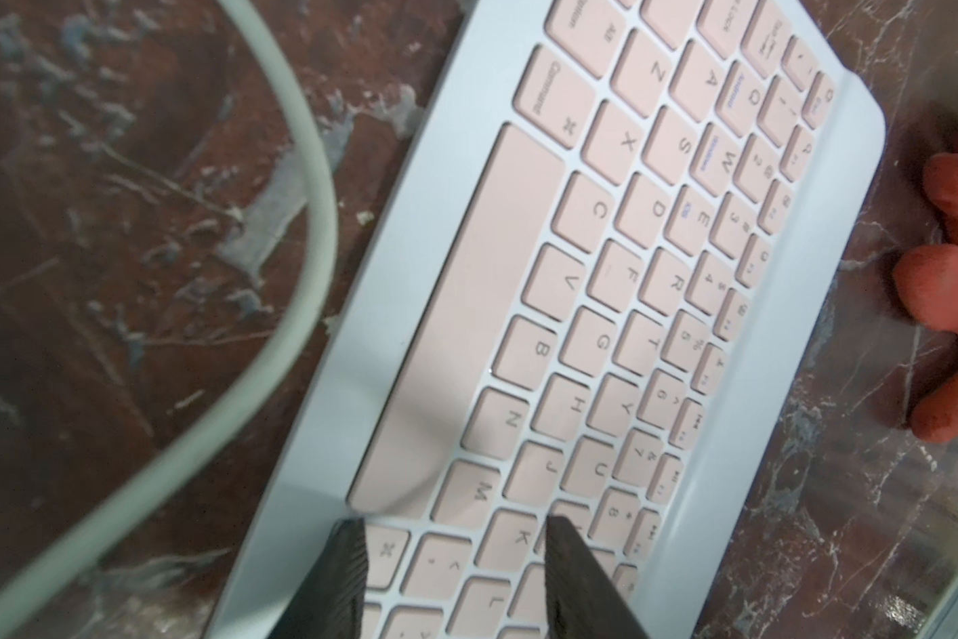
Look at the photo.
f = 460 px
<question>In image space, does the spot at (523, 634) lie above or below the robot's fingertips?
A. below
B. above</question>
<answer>A</answer>
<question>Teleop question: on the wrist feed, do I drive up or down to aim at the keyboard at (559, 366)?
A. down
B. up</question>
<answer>B</answer>
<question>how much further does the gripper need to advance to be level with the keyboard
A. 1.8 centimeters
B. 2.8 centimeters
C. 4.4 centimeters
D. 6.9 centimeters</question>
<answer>B</answer>
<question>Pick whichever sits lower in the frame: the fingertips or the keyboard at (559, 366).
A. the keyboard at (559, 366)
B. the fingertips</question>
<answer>B</answer>
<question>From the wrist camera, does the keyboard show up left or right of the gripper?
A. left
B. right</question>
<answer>B</answer>
